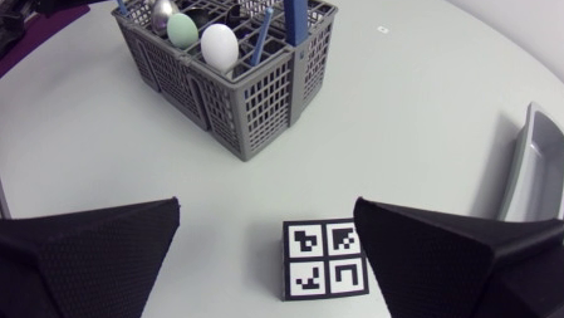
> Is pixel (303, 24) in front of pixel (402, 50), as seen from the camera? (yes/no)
yes
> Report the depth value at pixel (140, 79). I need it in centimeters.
36.2
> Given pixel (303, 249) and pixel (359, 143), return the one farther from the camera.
pixel (359, 143)
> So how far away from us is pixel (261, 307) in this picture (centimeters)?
22.9
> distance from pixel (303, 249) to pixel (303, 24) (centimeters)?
16.9
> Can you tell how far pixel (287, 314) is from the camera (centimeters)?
22.6
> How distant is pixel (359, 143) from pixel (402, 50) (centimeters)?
20.3
